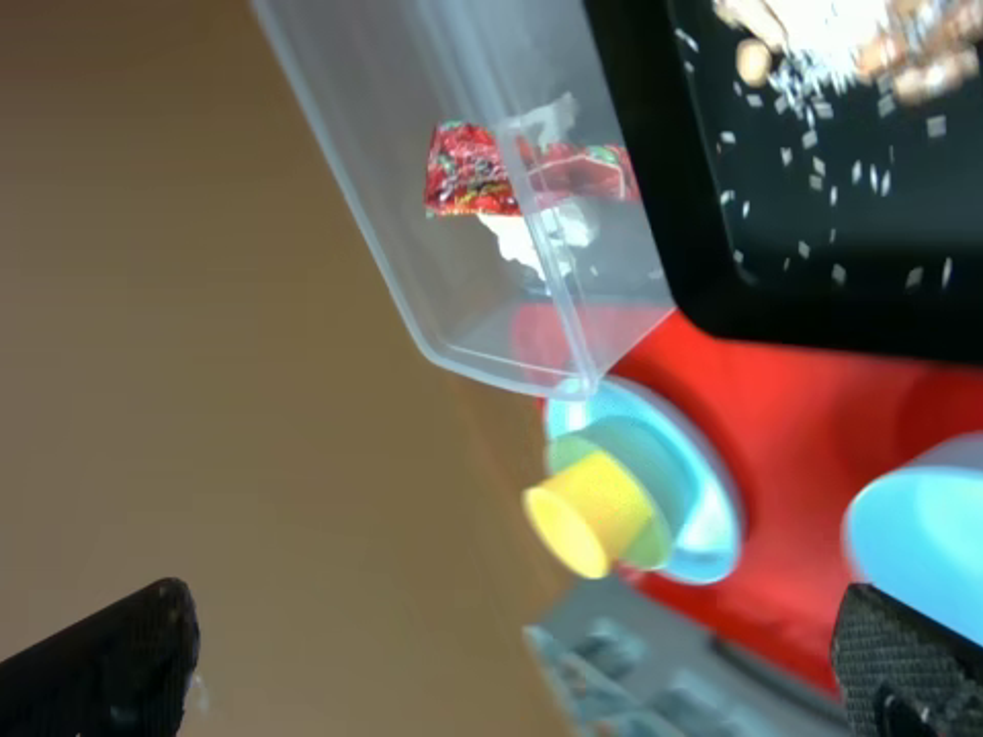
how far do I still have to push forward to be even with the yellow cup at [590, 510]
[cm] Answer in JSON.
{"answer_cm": 28.7}
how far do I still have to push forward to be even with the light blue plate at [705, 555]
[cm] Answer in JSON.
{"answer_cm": 31.7}
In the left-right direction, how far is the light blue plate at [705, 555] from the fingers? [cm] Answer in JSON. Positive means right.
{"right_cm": 13.9}
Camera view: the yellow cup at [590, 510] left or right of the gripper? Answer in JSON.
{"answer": "right"}
